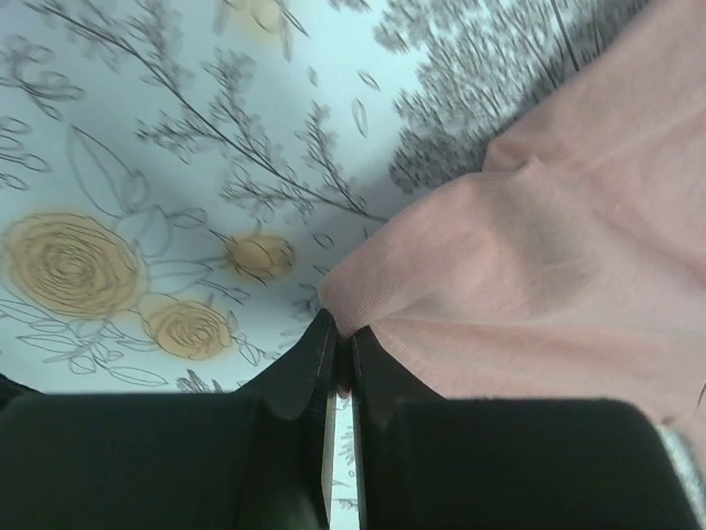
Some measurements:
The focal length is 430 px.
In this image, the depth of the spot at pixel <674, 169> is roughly 13 centimeters.
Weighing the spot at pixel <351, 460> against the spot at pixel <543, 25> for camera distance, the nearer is the spot at pixel <543, 25>.
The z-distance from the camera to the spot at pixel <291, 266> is 14 centimeters.
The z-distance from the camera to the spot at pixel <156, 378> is 16 centimeters.
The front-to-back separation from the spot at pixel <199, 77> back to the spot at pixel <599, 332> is 7 centimeters.
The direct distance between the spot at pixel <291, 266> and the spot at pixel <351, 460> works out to 12 centimeters.
